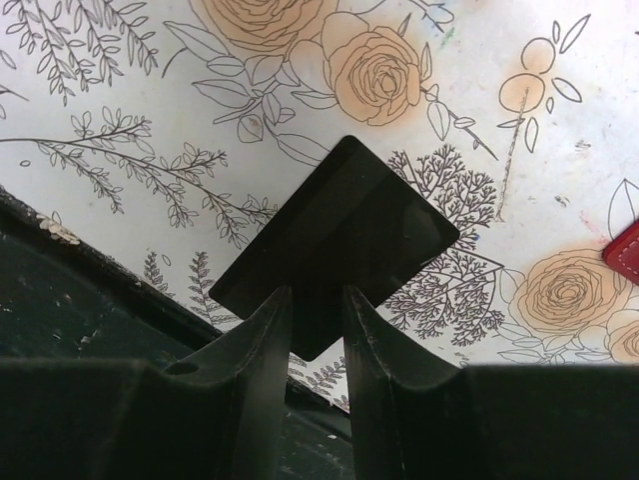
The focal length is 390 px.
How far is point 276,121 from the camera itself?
0.123 meters

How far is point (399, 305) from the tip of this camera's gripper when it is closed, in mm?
33

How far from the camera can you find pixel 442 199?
131 millimetres

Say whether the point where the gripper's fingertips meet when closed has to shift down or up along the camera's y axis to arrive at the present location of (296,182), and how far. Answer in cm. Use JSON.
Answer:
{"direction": "up", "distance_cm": 4.0}

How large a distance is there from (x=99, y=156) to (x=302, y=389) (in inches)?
5.21

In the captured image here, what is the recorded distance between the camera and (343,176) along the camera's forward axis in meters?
0.130

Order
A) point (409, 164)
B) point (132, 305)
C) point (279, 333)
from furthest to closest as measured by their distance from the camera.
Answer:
point (132, 305) > point (409, 164) > point (279, 333)

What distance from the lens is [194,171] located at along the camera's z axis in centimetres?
13.3

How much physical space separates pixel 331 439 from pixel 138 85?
18.3 centimetres

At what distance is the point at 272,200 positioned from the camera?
0.447 ft

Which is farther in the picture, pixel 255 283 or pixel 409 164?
pixel 255 283

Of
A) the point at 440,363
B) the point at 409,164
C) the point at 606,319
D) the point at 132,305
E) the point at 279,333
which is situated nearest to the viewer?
the point at 440,363

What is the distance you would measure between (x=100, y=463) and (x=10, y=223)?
17.0 centimetres

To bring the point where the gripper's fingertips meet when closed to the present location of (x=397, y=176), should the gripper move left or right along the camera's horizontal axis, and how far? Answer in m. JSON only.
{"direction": "right", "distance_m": 0.027}

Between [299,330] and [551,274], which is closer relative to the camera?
[551,274]

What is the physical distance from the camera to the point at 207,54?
0.115m

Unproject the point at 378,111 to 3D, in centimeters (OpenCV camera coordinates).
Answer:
(1.8, -4.0, 11.9)

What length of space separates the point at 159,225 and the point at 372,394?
0.352 feet

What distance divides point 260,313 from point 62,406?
0.082 metres

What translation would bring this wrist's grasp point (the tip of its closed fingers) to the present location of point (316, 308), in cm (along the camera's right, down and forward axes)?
(0.0, 0.6, 0.9)

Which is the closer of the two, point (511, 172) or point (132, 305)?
point (511, 172)

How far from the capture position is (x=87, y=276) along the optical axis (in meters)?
0.167

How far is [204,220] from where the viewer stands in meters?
0.142

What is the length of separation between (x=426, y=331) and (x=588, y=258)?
6.4 centimetres

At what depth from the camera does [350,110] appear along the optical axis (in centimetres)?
12.0

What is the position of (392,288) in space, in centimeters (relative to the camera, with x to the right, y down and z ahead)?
(2.8, 1.7, 15.0)

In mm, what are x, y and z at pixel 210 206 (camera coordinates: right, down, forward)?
(-39, -13, 139)
